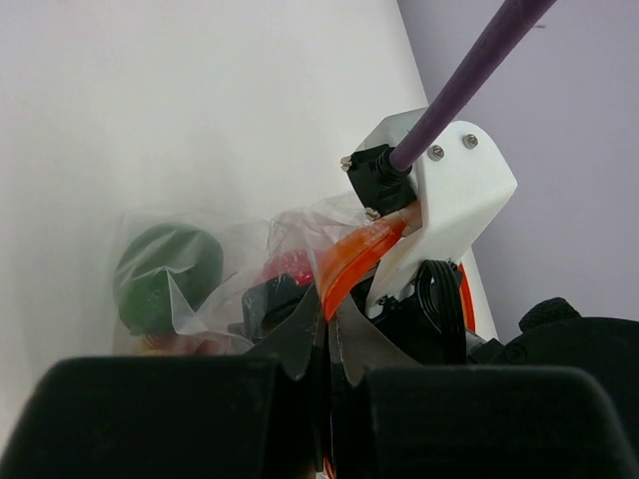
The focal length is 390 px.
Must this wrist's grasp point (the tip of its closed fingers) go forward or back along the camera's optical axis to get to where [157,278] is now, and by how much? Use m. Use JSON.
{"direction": "forward", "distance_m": 0.127}

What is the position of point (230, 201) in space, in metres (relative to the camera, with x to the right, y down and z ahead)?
(-0.086, -0.036, 0.356)

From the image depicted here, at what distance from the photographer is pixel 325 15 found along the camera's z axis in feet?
1.72

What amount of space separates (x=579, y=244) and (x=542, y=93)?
223 millimetres

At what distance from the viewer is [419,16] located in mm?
682

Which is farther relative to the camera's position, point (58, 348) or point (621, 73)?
point (621, 73)

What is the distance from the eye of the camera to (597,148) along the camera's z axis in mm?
513

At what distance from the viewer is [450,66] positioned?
653 millimetres

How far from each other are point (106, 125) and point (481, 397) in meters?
0.34

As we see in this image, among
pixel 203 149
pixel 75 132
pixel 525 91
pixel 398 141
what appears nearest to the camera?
pixel 398 141

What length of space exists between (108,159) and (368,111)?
343 millimetres

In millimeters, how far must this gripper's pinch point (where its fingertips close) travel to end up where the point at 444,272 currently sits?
54

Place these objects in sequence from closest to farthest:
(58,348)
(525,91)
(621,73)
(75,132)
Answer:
(58,348) < (75,132) < (621,73) < (525,91)

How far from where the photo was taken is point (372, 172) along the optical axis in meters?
0.14

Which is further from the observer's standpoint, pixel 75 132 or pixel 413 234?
pixel 75 132

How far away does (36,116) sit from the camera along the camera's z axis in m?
0.27

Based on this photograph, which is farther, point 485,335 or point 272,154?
point 485,335

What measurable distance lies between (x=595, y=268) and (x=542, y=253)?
0.07 metres

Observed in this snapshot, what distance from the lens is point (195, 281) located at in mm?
292

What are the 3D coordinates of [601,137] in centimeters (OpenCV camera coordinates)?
(36.5, -13.6, 50.8)

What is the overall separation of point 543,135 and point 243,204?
45.5cm

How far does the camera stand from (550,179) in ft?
1.83

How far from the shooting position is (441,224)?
13.1 centimetres

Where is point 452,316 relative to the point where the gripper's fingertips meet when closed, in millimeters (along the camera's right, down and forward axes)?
(54, 14, 18)

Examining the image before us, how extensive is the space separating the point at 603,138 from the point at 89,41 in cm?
59.1

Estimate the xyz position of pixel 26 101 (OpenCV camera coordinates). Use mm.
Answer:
(-210, -98, 272)

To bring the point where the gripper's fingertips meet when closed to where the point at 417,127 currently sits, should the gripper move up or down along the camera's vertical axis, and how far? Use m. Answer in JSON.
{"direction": "up", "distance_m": 0.053}
